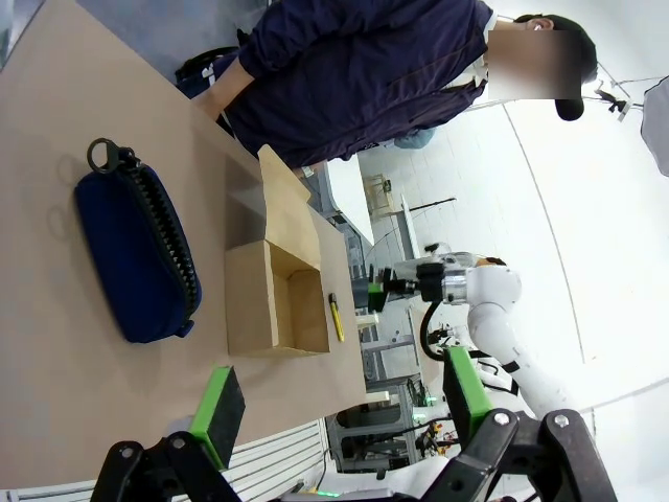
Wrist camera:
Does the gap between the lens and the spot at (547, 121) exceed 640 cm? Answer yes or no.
No

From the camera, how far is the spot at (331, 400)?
36.9 in

